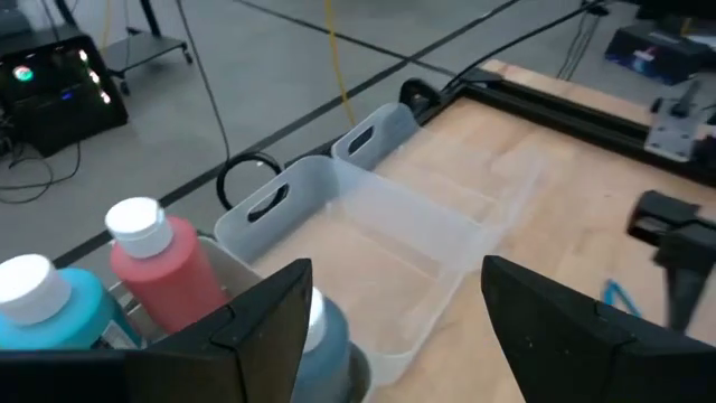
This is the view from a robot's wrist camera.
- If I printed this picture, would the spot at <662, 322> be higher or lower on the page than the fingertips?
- lower
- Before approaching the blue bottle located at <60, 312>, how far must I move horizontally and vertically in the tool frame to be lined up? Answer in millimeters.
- left by 165 millimeters, down by 60 millimeters
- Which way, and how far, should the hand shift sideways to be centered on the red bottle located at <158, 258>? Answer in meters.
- left by 0.129 meters
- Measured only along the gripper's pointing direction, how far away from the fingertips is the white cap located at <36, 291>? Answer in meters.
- 0.050 meters
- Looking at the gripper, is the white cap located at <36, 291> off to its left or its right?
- left
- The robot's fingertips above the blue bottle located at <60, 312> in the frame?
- yes
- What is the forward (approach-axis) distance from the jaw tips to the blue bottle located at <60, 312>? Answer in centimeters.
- 5.8 centimeters
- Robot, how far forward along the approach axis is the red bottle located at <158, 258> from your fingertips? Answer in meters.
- 0.091 meters
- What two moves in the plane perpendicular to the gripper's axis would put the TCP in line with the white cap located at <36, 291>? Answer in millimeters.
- left by 165 millimeters, down by 42 millimeters
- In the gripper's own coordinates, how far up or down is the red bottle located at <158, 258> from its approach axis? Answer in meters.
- down by 0.046 meters
